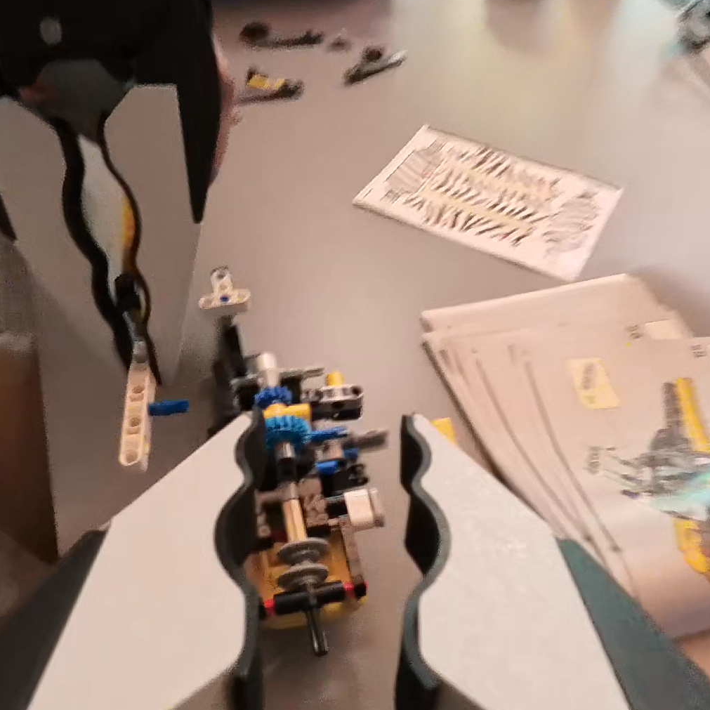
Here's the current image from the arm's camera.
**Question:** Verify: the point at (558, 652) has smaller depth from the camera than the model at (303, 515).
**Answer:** yep

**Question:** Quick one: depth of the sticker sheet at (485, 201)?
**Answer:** That's 15.5 inches.

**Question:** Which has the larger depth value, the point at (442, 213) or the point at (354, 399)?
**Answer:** That's the point at (442, 213).

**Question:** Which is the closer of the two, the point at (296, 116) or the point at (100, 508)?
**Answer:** The point at (100, 508) is closer.

